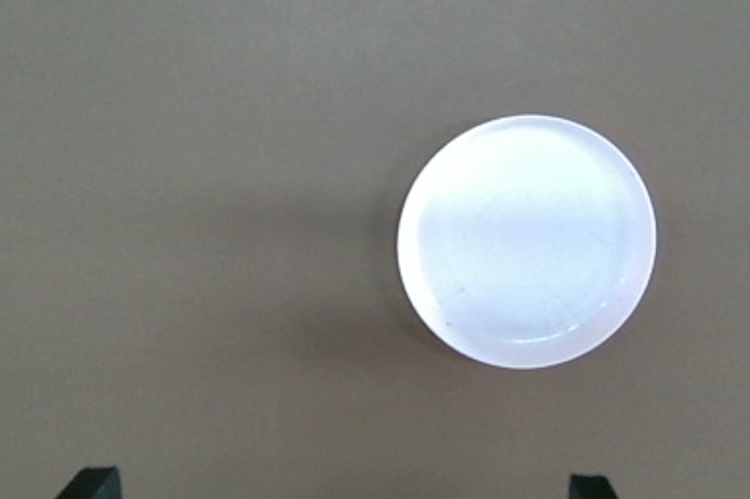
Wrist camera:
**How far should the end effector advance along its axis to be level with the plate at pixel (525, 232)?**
39.1 cm

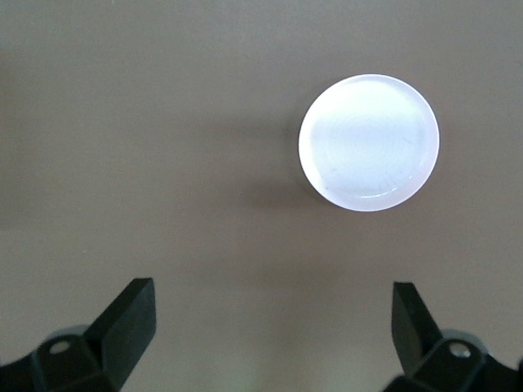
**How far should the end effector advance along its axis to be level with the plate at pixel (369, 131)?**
38.2 cm

